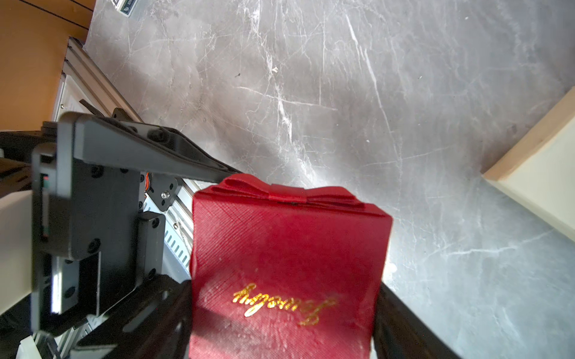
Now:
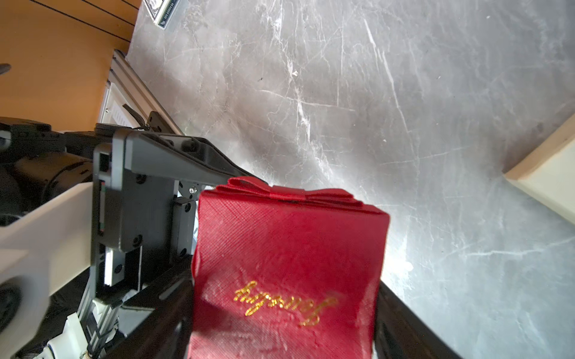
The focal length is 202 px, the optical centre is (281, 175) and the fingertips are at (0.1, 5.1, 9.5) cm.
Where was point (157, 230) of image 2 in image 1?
[119, 243]
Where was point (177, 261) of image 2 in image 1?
[145, 283]
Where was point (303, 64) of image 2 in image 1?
[283, 60]
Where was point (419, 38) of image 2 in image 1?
[401, 37]
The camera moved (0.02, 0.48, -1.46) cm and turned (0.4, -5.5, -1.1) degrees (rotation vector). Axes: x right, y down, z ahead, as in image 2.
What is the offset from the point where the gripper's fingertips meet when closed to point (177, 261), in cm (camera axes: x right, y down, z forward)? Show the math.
In image 1: (145, 283)
Lens distortion: small, but non-square pixels can throw off triangulation
Depth by eye ≈ 17.2 cm
Right of the camera ≈ -8.9 cm
Down from the camera ≈ 6.8 cm
Offset = (right, down, depth) - fingertips = (-8.9, 6.8, 17.2) - (0.1, 5.1, 9.5) = (-9.0, 1.7, 7.7) cm
Would closing now pinch that exact spot? no
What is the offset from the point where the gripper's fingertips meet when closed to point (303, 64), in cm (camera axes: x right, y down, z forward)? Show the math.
In image 1: (283, 60)
Lens distortion: small
Without the rotation = (283, 60) rotated by (-0.4, 5.5, 1.1) degrees = (305, 61)
Parallax in y = 61 - 64 = -3 px, too small to triangulate
Depth by eye ≈ 25.7 cm
Right of the camera ≈ 2.8 cm
Down from the camera ≈ -13.2 cm
Offset = (right, down, depth) - fingertips = (2.8, -13.2, 25.7) - (0.1, 5.1, 9.5) = (2.7, -18.3, 16.2) cm
Would closing now pinch that exact spot? no
